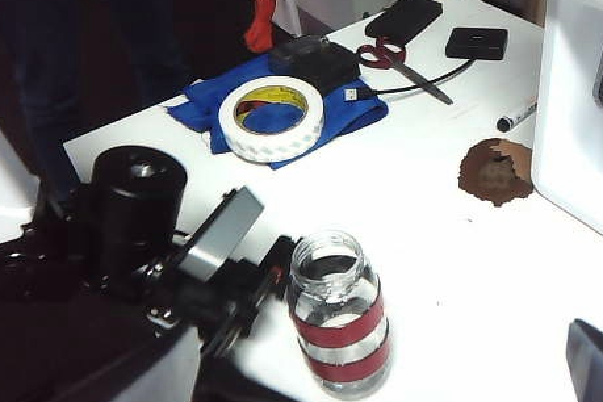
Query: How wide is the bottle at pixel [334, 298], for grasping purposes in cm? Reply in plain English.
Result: Looks like 5.8 centimeters.
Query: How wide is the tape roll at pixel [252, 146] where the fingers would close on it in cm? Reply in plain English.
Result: The tape roll at pixel [252, 146]: about 11.6 centimeters.
